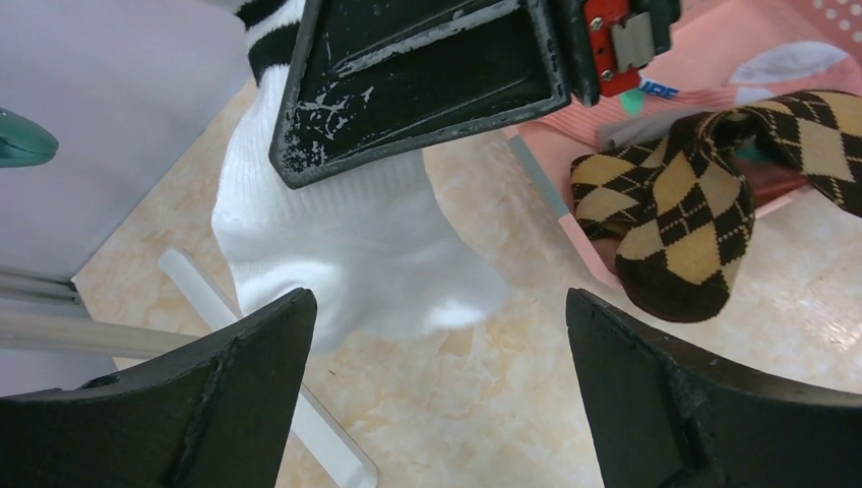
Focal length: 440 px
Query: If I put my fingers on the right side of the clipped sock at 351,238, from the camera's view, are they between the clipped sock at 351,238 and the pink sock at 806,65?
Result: yes
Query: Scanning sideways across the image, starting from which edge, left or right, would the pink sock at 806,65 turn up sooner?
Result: right
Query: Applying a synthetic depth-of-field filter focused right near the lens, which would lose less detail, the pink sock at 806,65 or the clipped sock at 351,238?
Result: the clipped sock
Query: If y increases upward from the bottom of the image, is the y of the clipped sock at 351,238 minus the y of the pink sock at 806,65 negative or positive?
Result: negative
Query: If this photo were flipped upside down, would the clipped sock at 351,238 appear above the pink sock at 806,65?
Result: yes
